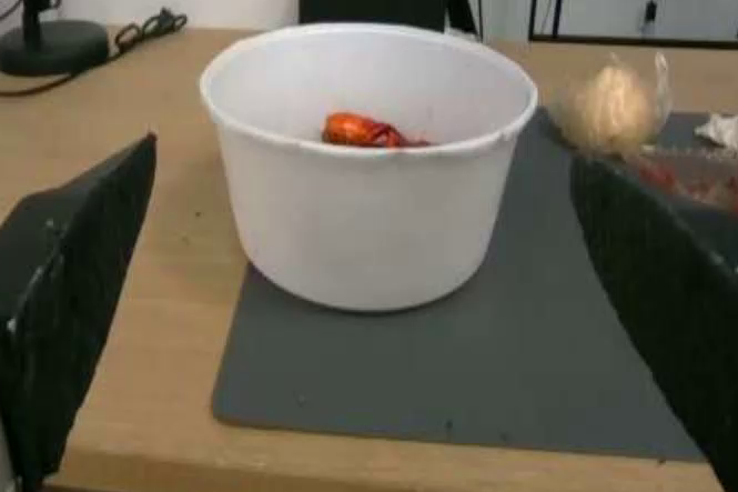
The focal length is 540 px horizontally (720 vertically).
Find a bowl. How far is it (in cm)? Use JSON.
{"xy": [364, 168], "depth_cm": 28.5}
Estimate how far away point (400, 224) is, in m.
0.30
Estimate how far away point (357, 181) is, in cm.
29.0
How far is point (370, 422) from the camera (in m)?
0.28
